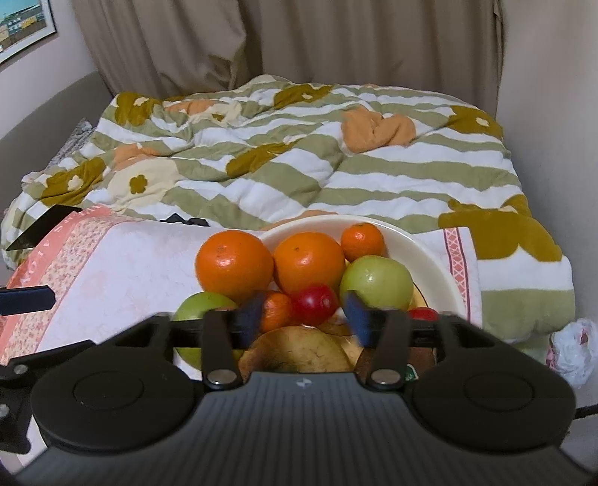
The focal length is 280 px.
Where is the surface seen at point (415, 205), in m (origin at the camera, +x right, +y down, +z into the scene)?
(0.204, -0.051, 0.480)

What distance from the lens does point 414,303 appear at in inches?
8.35

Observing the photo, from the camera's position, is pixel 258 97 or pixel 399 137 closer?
pixel 399 137

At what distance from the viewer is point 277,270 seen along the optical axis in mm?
217

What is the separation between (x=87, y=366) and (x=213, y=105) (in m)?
1.148

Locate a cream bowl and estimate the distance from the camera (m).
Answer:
(430, 262), 0.210 m

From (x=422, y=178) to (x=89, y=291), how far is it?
671 mm

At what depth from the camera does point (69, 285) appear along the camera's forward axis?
0.953 feet

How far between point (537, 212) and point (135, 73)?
199.8 cm

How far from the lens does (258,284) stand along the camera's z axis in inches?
7.74

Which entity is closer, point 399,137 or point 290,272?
point 290,272

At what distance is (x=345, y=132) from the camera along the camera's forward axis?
70.5cm

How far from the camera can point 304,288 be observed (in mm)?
207

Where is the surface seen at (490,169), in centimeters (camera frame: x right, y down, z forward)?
(45.9, -15.8, 56.4)

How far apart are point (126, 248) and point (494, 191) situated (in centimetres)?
70.5

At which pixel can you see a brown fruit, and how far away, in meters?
(295, 351), 0.144 meters

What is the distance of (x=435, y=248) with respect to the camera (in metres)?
0.268

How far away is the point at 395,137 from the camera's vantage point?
0.715 m

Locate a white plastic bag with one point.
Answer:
(572, 348)

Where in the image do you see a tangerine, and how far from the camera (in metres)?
(361, 239), 0.221 metres

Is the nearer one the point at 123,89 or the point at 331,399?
the point at 331,399

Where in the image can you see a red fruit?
[314,305]

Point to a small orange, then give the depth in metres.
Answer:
(279, 312), 0.197 metres
